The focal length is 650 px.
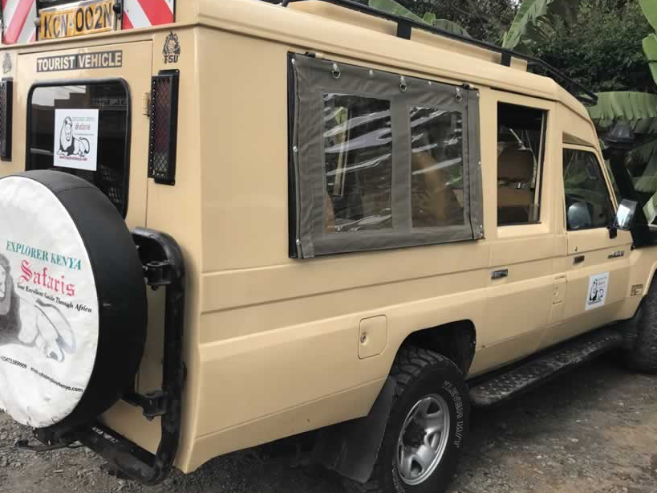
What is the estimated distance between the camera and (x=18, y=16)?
120 inches

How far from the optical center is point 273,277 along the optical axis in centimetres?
245

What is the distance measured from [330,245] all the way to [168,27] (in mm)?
1034

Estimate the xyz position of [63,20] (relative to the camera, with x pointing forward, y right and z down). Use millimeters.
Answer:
(2822, -1182, -1009)

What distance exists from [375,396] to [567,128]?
7.56 ft

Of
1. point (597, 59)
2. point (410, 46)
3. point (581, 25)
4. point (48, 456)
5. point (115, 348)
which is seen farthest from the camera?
point (581, 25)

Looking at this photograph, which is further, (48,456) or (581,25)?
(581,25)

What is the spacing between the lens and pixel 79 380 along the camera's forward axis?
6.94 ft

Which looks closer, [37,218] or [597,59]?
[37,218]

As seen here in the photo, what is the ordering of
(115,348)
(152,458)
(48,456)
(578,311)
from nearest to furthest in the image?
(115,348) → (152,458) → (48,456) → (578,311)

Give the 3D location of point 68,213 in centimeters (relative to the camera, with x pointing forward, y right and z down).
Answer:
(209, -86, -11)

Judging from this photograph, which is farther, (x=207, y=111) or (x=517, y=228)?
(x=517, y=228)

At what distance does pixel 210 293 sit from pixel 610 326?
4157 mm

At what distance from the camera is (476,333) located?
11.4 ft

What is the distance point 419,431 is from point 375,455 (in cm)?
46

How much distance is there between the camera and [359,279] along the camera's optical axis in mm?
2789

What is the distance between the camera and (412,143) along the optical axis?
10.0 feet

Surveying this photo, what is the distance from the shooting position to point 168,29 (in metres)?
2.30

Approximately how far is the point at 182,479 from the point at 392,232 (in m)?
1.78

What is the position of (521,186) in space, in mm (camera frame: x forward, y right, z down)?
(3958, 1154, -360)

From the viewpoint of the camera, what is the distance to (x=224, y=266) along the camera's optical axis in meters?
2.28

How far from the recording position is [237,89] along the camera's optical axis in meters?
2.30

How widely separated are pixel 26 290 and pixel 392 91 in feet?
5.67
